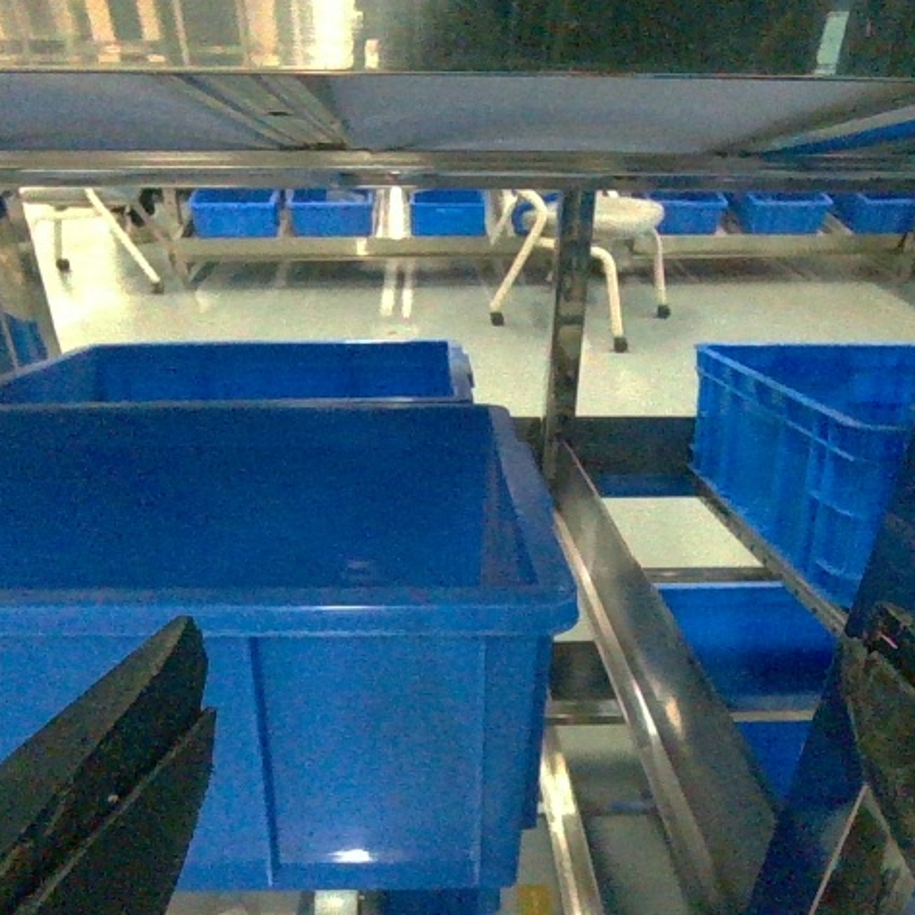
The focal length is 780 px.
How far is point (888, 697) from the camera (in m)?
0.093
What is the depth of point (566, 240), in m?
0.900
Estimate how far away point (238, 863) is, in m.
0.376
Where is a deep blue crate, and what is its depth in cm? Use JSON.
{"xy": [423, 369], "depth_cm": 97.6}
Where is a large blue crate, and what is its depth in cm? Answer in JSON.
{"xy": [363, 562], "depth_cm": 65.4}
